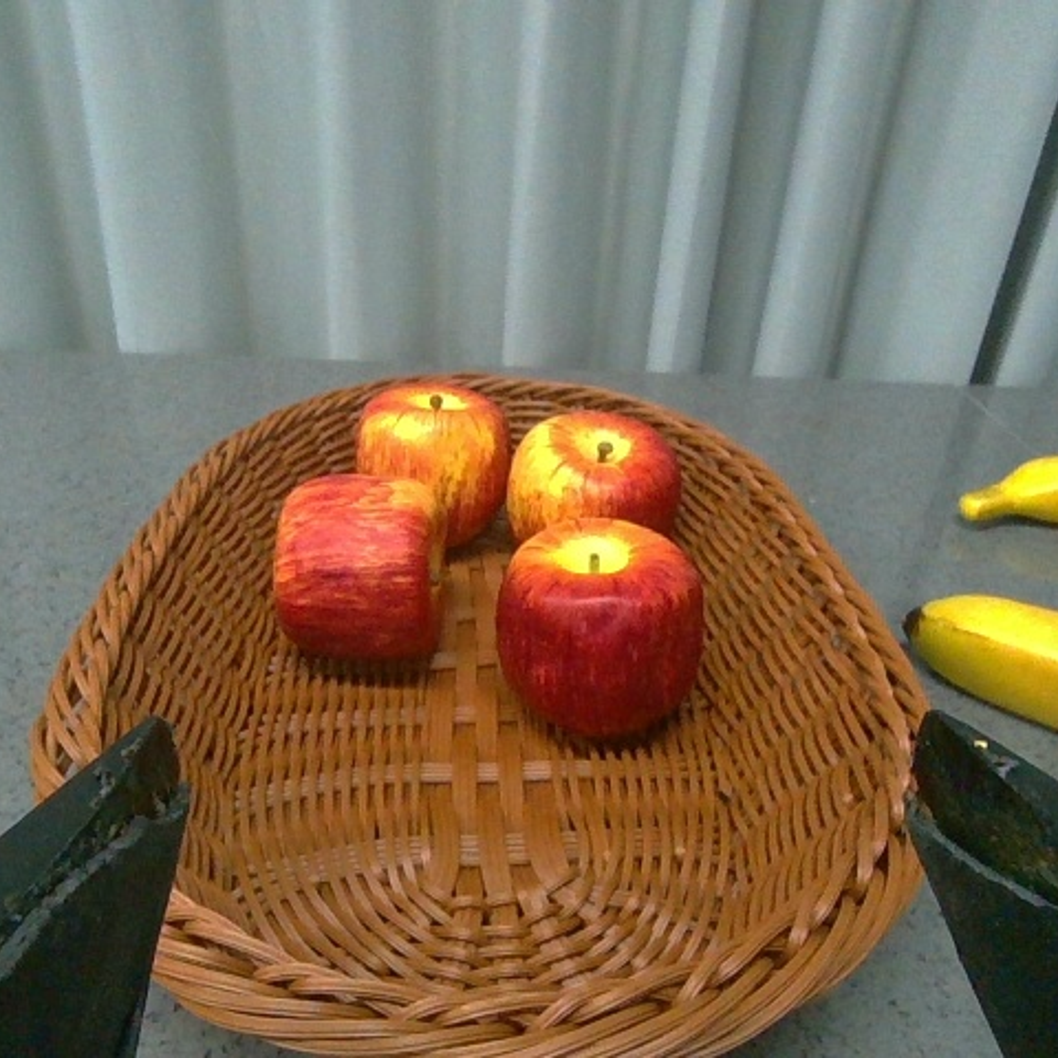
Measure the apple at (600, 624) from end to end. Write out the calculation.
Physical size ≈ 7.1 cm
Opposite edges: (600, 519), (600, 737)
Size in the image = 737 − 519 = 218 px
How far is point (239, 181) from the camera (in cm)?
64.8
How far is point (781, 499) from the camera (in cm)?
33.7
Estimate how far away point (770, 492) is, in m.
0.34
